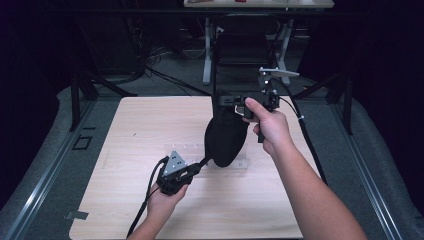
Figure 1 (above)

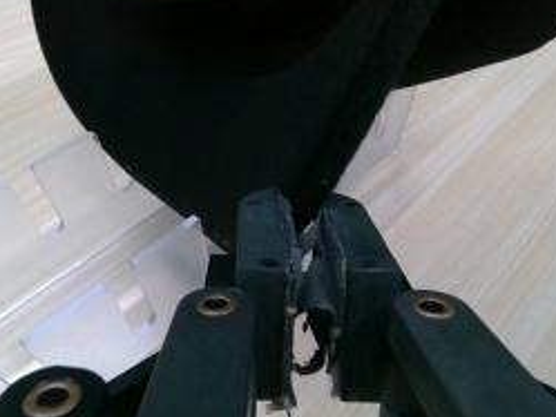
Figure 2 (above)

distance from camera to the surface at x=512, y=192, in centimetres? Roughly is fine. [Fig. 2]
Approx. 29cm
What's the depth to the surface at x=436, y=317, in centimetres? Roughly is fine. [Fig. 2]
Approx. 7cm
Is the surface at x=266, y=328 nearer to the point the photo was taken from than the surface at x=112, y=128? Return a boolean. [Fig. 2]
True
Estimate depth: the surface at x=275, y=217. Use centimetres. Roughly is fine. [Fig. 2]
Approx. 10cm
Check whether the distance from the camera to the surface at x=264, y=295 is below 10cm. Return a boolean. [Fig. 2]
True
